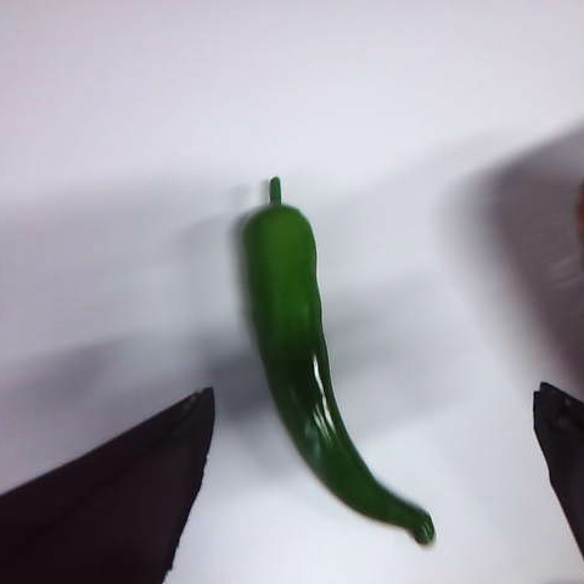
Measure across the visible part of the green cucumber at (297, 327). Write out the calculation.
Actual size ≈ 14.7 cm
Edge pixels: (250, 212), (377, 521)
Size in the image = √((377 − 250)² + (521 − 212)²) = 334 px
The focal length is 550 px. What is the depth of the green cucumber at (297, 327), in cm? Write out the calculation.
Depth = focal length × actual size / size in the image = 550 × 14.7 / 334 = 24.2 cm
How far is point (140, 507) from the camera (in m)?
0.081
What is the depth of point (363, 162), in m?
0.300
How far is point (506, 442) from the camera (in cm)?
27.8
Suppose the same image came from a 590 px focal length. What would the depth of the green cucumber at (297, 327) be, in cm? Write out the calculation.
Depth = focal length × actual size / size in the image = 590 × 14.7 / 334 = 26.0 cm
